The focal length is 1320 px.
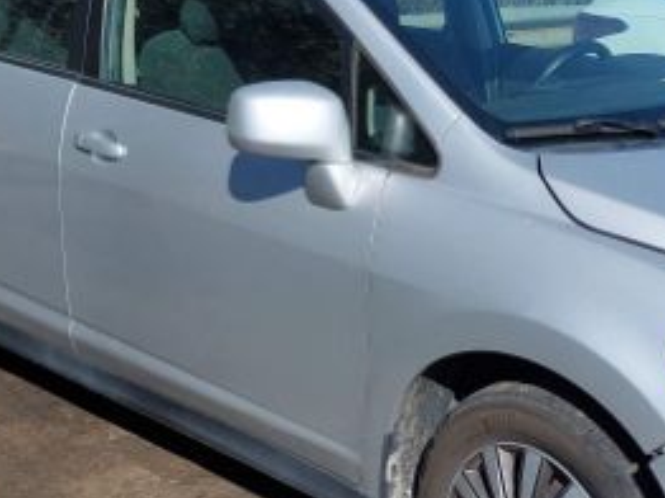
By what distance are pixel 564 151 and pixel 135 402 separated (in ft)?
5.12

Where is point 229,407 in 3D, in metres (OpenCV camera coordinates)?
(-0.25, 0.40, 3.39)

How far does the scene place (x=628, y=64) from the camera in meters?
3.26

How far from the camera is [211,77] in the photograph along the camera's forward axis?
11.1 feet

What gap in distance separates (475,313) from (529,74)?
70 cm

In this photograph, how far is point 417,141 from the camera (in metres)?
2.89

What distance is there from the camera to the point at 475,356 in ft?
9.10

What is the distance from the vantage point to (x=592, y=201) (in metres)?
2.60

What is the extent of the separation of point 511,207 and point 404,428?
583mm

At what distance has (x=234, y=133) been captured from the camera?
289 centimetres

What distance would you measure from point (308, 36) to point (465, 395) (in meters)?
0.93

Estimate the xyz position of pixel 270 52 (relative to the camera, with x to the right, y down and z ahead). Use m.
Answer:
(-0.15, -0.48, 3.26)

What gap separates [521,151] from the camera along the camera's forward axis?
2766mm

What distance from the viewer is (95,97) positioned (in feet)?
12.1

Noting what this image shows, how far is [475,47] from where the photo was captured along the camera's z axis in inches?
122

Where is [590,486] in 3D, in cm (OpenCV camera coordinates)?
(50, 46, 253)

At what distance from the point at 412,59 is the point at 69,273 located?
1.37 meters

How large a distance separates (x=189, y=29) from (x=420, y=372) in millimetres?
1211
